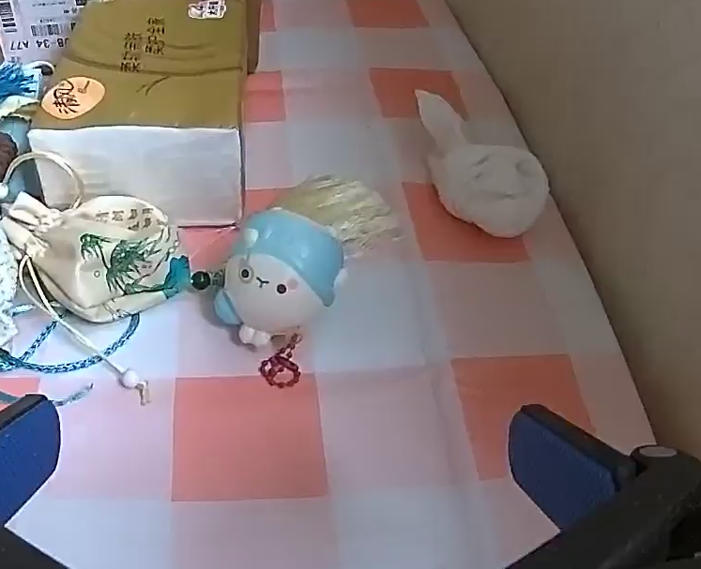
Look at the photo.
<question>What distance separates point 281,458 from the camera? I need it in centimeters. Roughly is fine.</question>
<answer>25 centimeters</answer>
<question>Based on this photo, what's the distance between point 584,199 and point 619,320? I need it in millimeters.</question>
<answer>69 millimeters</answer>
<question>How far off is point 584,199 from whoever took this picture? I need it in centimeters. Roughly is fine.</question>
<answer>35 centimeters</answer>
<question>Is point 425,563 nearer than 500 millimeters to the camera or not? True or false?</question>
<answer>True</answer>
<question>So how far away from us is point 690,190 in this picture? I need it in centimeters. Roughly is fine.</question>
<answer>27 centimeters</answer>
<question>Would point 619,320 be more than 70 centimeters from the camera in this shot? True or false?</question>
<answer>False</answer>
